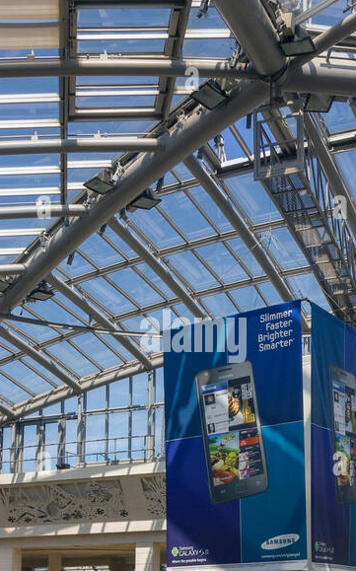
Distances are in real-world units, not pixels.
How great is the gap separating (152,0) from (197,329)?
6060 mm

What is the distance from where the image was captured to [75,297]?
29154 millimetres

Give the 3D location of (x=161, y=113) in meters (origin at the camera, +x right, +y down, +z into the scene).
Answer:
(-0.33, -3.35, 21.03)

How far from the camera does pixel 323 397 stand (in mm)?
18763

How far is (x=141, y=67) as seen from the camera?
1850 cm

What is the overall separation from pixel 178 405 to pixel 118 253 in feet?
27.3

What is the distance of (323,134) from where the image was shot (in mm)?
23138

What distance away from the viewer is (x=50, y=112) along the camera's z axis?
20540 millimetres

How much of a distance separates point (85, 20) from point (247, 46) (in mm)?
2803

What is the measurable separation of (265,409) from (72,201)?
26.1 ft

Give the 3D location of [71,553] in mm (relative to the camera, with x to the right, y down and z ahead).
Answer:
(-4075, 10237, 39409)

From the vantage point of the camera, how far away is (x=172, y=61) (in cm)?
1853

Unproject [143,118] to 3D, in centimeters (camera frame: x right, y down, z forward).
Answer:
(-68, -328, 2120)

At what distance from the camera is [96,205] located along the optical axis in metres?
23.0

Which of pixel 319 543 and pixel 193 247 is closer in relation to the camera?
pixel 319 543

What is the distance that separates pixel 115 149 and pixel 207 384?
5.12 m

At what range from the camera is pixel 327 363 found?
749 inches

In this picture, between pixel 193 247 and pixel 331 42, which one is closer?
pixel 331 42

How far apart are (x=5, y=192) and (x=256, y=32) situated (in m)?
8.77

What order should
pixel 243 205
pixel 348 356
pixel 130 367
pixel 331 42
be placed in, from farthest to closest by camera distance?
pixel 130 367 > pixel 243 205 > pixel 348 356 > pixel 331 42

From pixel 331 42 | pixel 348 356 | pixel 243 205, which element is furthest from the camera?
pixel 243 205

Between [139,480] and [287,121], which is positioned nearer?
[287,121]

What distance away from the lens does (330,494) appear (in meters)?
18.5
